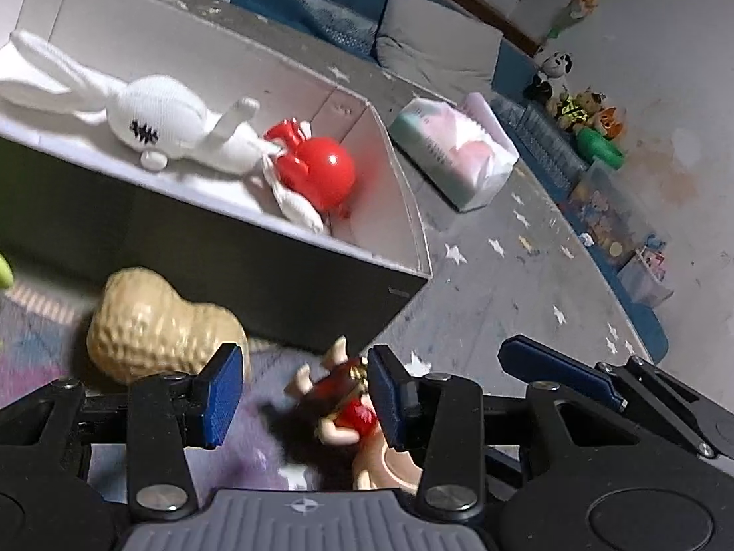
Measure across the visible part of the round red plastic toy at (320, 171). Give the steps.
True size ≈ 6.7 cm
Edges: (269, 130), (349, 194)
Apparent size = √((349 - 269)² + (194 - 130)²) = 102 px
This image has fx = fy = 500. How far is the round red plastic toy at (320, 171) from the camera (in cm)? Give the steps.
Distance from the camera = focal length × true size / apparent size = 500 × 6.7 / 102 = 32.8 cm
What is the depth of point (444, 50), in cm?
195.5
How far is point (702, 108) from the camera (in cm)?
162.0
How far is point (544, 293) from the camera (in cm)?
46.6
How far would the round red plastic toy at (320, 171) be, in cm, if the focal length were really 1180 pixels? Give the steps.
Distance from the camera = focal length × true size / apparent size = 1180 × 6.7 / 102 = 77.5 cm
